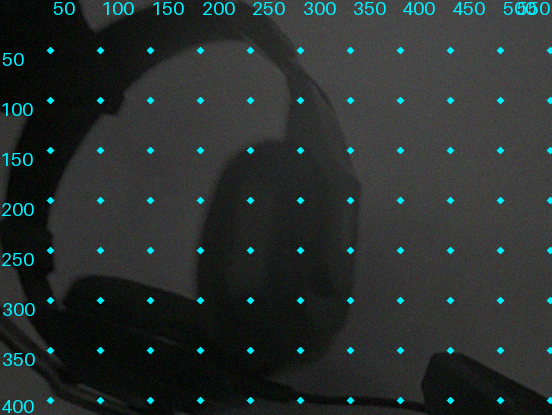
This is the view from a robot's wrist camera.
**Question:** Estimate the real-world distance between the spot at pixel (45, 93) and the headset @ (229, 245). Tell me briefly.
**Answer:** ~13.9 cm

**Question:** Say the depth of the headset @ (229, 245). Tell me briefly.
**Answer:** Approximately 27.8 cm.

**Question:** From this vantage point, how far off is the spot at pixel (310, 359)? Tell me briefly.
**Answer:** Roughly 29.7 cm.

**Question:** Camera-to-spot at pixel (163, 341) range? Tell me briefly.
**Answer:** 29.8 cm.

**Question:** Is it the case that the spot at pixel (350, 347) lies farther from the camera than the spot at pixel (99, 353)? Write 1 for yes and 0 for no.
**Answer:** 1

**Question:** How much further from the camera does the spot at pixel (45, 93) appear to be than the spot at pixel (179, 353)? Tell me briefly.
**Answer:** About 6.4 cm further away.

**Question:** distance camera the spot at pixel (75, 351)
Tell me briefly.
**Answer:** Maybe 32.0 cm.

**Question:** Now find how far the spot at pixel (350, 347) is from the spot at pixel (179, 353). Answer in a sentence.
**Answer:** I get 11.4 cm.

